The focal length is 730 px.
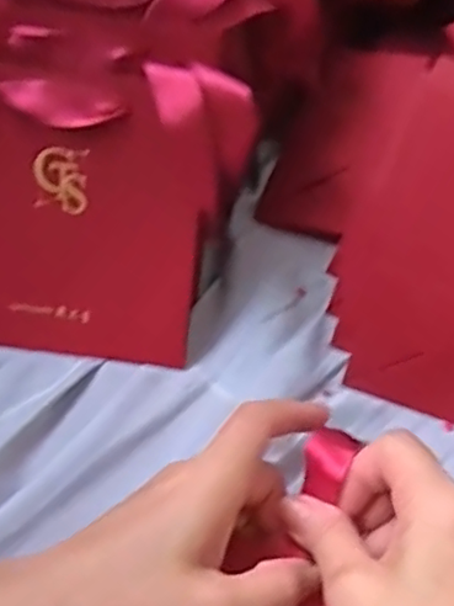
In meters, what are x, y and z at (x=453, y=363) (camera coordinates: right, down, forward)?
(0.112, 0.030, 0.356)

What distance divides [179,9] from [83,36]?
0.054 m

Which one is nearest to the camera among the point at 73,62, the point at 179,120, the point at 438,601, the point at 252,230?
the point at 438,601

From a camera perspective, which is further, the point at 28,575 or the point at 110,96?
the point at 110,96

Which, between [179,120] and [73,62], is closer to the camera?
[179,120]

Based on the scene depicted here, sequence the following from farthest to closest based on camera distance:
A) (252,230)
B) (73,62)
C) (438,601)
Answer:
1. (252,230)
2. (73,62)
3. (438,601)

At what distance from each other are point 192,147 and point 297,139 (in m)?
0.138

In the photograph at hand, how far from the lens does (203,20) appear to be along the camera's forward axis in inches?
14.15

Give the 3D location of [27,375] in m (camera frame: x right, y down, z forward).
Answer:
(-0.102, 0.037, 0.373)

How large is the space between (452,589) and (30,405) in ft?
0.726

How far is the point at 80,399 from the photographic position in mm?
365

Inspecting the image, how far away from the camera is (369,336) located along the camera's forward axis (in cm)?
37.1

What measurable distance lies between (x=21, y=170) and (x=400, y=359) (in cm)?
21.2

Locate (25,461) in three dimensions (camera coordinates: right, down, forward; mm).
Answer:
(-94, 74, 338)

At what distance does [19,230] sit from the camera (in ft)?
1.232

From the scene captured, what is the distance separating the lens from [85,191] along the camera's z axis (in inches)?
14.59

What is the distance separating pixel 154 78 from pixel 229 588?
217mm

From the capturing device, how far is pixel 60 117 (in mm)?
356

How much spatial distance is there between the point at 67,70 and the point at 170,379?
164mm

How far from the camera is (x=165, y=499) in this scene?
0.847 ft

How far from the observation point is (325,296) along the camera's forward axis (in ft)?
1.335

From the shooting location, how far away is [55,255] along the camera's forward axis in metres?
0.384

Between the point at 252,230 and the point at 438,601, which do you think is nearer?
the point at 438,601
